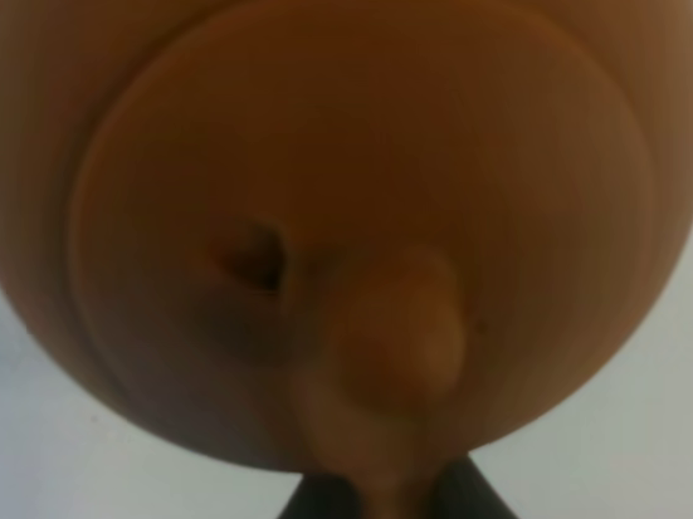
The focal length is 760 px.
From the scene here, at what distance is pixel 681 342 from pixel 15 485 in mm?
166

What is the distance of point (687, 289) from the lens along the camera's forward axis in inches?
6.77

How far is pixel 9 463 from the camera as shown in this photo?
18.6 centimetres

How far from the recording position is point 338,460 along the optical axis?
3.82 inches

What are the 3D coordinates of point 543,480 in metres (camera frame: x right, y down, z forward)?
(0.054, 0.061, 0.207)

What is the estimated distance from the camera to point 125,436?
18.4 cm

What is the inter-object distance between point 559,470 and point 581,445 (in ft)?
0.035

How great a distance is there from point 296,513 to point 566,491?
0.137 m

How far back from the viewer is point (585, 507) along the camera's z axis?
0.706 ft

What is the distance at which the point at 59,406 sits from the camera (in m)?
0.177

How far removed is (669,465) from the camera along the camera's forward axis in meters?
0.207

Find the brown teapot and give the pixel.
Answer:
(342, 199)

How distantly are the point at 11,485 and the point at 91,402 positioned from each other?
36 mm

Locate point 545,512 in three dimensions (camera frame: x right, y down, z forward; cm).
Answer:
(5.7, 7.2, 21.5)

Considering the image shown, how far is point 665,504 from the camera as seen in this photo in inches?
8.53
